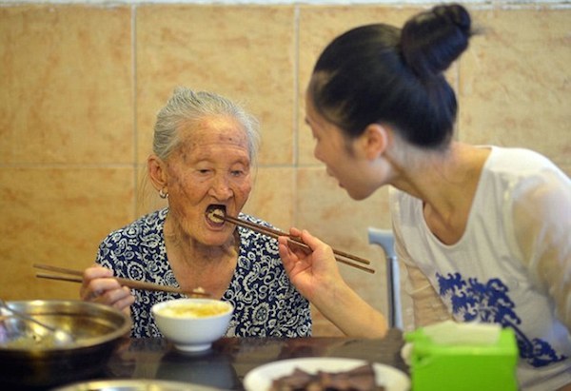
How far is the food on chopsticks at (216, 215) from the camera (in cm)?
202.5
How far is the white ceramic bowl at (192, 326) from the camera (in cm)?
153.8
